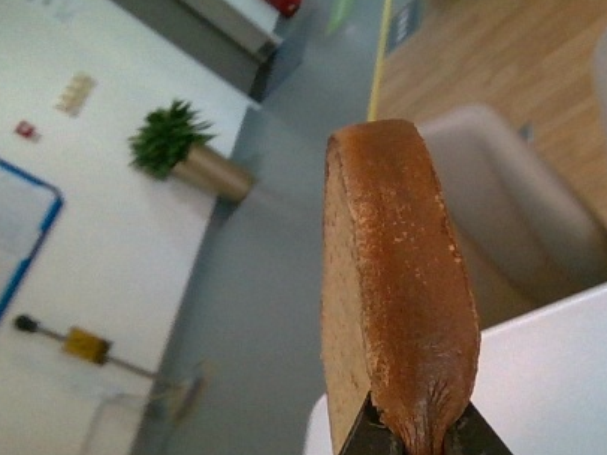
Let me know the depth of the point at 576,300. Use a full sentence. Relative to the camera, the point at 576,300 sits at a depth of 0.716 m.
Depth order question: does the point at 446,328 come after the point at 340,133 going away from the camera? Nope
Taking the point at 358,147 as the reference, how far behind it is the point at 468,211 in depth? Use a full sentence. From the camera, the point at 468,211 is more distant than the point at 358,147 by 0.821 m.
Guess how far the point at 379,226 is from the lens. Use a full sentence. The depth of the point at 379,226 is 0.101 m.
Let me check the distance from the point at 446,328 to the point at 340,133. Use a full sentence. The actual distance between the point at 446,328 and the point at 340,133 is close to 0.050 m.
